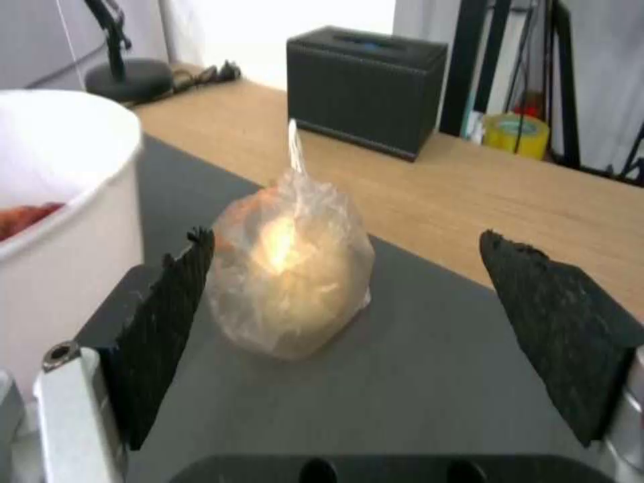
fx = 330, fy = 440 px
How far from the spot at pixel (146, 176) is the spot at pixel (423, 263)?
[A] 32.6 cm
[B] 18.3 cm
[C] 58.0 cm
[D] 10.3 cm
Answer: A
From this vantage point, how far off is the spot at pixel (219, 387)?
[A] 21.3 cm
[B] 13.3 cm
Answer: A
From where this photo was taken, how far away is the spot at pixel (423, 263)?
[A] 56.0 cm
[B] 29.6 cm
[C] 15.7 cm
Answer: B
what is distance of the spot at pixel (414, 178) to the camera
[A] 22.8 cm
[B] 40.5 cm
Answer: B
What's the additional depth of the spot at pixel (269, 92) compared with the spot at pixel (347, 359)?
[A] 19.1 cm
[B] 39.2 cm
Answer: B
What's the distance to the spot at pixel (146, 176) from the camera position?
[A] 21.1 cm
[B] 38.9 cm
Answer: B
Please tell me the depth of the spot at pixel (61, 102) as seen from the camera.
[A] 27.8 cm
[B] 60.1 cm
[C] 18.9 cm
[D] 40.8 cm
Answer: A
